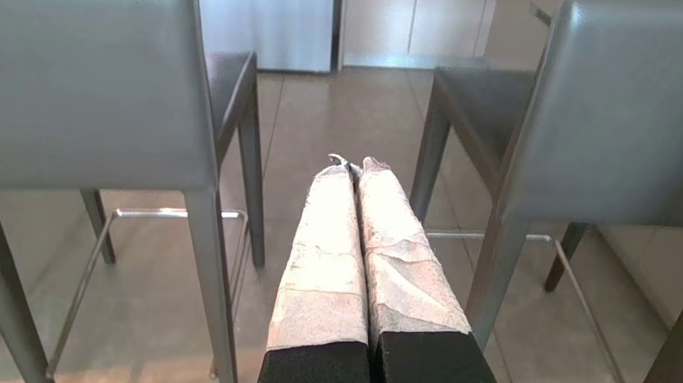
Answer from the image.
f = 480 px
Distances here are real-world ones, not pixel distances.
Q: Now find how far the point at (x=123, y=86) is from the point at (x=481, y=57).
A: Approx. 84.1 in
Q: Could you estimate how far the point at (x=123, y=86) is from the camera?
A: Approx. 19.7 in
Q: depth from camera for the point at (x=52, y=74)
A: Approx. 19.1 in
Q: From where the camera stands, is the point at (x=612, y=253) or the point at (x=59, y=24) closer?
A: The point at (x=59, y=24)
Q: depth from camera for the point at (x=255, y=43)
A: Approx. 88.0 in
